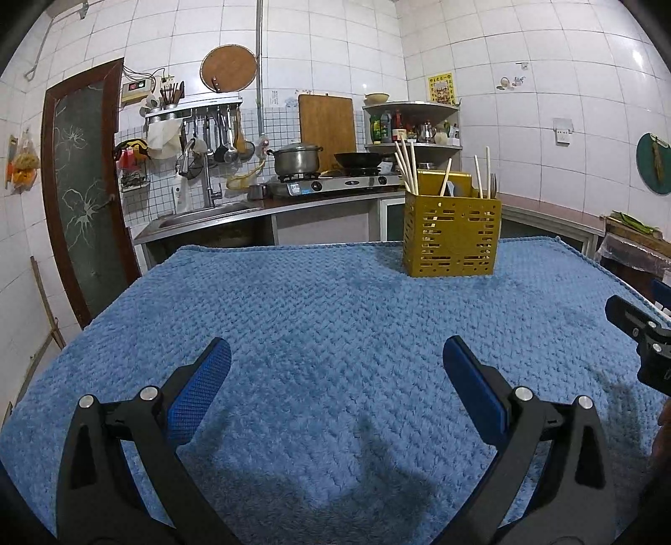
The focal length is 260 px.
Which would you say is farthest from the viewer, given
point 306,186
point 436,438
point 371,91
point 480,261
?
point 371,91

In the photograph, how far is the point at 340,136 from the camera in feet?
5.563

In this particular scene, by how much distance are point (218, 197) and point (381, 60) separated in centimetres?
174.8

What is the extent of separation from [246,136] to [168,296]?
4.475ft

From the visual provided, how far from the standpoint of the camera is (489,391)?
6.5 cm

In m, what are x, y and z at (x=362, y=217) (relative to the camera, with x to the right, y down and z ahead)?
(0.150, -0.275, 1.401)

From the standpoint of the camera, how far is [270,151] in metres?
1.184

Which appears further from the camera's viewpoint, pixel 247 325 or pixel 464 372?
pixel 247 325

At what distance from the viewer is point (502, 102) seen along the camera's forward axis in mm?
1222

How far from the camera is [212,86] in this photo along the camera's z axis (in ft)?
3.783

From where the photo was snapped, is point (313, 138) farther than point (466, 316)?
Yes

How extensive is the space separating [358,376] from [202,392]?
161mm

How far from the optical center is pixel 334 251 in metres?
0.516

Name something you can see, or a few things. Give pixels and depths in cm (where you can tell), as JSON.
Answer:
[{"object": "fork", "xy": [493, 184]}, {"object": "blue towel", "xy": [293, 327], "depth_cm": 28.9}]

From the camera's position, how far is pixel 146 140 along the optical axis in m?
0.969

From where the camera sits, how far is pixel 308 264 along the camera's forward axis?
46.0 cm

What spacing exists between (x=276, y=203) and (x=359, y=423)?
3.730ft

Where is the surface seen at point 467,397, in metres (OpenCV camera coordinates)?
(0.049, 0.048, 0.079)
